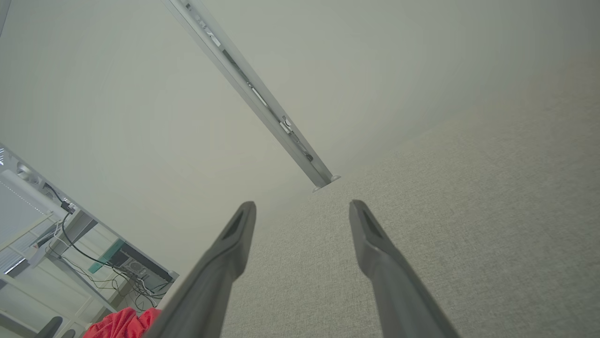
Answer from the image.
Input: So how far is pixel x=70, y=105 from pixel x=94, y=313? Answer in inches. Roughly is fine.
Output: 92 in
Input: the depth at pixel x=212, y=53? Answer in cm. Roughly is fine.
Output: 63 cm
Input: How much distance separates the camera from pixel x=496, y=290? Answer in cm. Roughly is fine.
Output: 16 cm
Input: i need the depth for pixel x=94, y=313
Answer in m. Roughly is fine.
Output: 2.13 m
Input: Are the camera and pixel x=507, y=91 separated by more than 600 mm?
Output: no
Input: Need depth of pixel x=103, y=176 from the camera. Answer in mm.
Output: 913 mm
